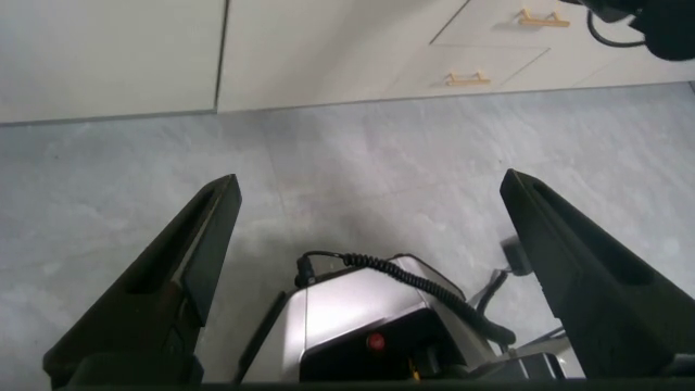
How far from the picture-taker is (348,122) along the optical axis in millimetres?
951

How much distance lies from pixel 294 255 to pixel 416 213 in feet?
1.160

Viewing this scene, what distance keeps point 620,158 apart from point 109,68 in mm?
1715

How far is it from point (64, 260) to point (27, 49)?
370 mm

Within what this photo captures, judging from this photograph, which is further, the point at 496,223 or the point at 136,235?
the point at 496,223

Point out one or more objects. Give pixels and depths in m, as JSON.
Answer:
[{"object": "grey floor", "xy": [358, 163], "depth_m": 0.930}]

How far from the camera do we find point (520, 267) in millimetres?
1014

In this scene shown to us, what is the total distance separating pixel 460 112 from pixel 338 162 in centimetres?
48.6

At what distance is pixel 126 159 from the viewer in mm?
707

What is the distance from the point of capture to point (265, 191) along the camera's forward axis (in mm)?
813

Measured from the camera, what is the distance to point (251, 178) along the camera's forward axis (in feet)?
2.646

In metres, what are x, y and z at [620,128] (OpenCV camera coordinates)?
(1.174, -0.305, 1.461)

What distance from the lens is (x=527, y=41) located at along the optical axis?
81.9 cm

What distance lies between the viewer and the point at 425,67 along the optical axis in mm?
797

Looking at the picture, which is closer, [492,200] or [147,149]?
[147,149]

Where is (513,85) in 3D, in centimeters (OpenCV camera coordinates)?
(52.4, -35.7, 107.6)

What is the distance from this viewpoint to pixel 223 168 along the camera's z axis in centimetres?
79.0

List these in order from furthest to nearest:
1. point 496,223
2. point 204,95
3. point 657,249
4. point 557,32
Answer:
1. point 657,249
2. point 496,223
3. point 557,32
4. point 204,95
